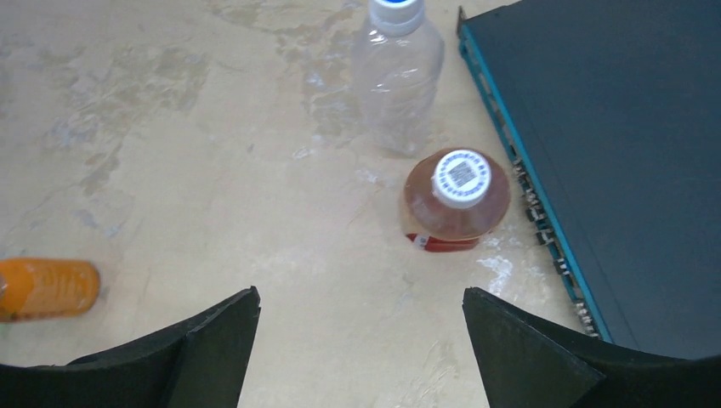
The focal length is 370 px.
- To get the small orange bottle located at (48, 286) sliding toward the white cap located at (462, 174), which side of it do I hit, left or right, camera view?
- Left.
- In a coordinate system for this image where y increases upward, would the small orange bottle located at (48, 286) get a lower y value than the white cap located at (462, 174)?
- Yes.
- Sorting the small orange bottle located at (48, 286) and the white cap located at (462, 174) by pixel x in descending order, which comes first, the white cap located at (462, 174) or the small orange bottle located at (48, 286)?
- The white cap.
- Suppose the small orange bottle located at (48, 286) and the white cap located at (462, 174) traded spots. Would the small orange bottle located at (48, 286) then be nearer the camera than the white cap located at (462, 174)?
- Yes.
